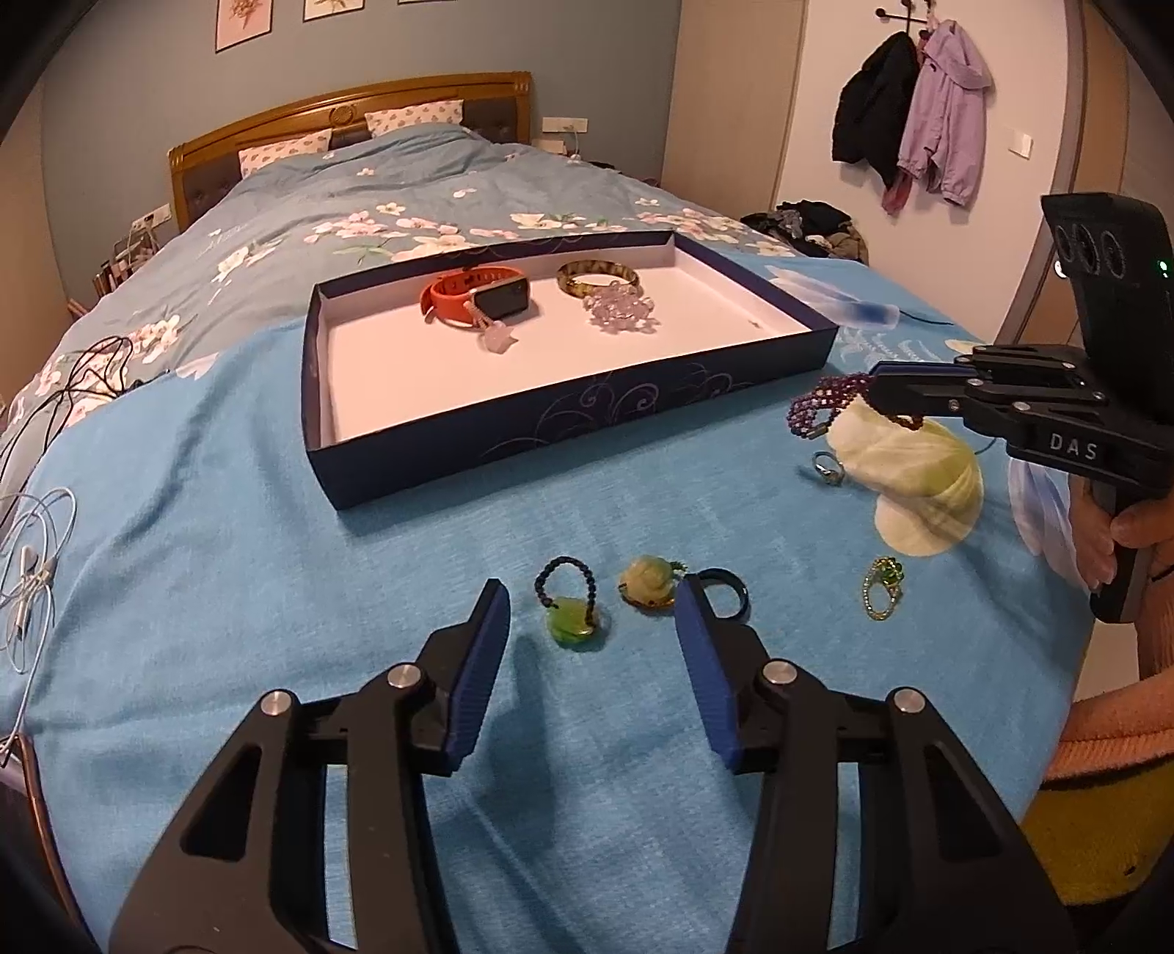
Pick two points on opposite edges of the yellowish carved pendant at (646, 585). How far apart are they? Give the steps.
Real span ≈ 1.7 cm
Edges: (640, 608), (656, 557)
Apparent span = sqrt((656 - 640)^2 + (608 - 557)^2) = 53 px
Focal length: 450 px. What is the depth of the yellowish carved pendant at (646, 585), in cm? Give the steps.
Distance = focal length * real span / apparent span = 450 * 1.7 / 53 = 14.4 cm
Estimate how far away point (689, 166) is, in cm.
206.3
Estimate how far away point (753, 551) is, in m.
0.163
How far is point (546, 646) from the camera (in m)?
0.132
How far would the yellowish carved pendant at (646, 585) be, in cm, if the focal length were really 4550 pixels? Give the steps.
Distance = focal length * real span / apparent span = 4550 * 1.7 / 53 = 145.9 cm
